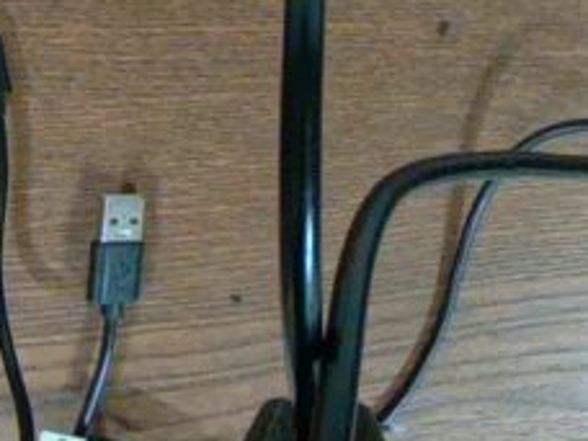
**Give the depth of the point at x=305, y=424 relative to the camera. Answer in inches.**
Around 3.4 in.

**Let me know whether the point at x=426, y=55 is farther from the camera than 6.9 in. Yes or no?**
Yes.

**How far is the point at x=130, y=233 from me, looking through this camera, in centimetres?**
Its depth is about 23.3 cm.

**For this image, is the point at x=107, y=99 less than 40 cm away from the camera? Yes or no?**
Yes.

